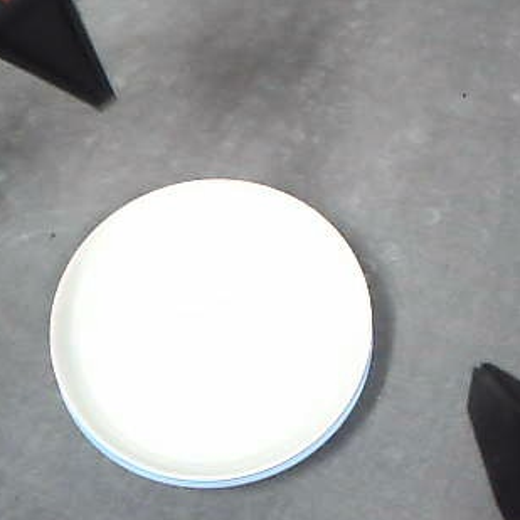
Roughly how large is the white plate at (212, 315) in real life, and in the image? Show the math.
Real size ≈ 20.3 cm
Edge pixels: (51, 333), (371, 333)
Size in pixels = 371 − 51 = 320 px
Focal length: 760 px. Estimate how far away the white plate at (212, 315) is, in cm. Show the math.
Distance from the camera = focal length × real size ÷ size in pixels = 760 × 20.3 ÷ 320 = 48.2 cm
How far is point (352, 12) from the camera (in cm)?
68.6
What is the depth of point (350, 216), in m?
0.55
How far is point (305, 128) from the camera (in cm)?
60.8
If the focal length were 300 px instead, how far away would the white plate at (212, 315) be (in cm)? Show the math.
Distance from the camera = focal length × real size ÷ size in pixels = 300 × 20.3 ÷ 320 = 19.0 cm
